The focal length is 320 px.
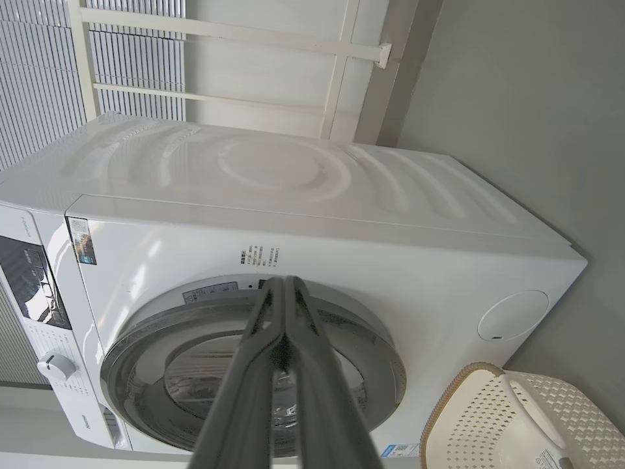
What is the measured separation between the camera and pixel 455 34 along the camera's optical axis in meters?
0.841

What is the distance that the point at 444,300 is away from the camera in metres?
0.477

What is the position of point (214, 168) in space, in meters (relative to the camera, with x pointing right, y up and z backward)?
(-0.158, 0.106, -0.501)

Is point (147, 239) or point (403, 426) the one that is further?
point (403, 426)

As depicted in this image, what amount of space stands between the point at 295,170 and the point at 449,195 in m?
0.264

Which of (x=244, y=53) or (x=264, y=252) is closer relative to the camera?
(x=264, y=252)

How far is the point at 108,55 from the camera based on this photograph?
3.081ft

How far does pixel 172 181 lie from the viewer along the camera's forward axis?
44.1 centimetres

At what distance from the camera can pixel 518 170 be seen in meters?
0.644

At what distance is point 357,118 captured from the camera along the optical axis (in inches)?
48.45

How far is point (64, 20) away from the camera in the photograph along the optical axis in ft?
2.853

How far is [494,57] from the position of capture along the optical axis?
0.712m

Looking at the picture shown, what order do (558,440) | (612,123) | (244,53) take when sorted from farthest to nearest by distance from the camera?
1. (244,53)
2. (612,123)
3. (558,440)

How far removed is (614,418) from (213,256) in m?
0.565

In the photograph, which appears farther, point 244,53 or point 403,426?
point 244,53

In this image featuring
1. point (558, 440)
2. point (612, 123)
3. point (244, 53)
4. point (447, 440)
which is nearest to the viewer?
point (558, 440)

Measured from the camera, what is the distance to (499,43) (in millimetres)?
700

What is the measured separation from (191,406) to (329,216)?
43.6cm

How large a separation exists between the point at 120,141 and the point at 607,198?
768mm

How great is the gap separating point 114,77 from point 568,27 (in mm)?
1167

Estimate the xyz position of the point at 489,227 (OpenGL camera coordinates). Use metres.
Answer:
(0.253, 0.010, -0.488)

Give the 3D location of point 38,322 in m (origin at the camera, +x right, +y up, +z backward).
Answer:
(-0.405, -0.131, -0.420)

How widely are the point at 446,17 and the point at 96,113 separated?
1.085 meters
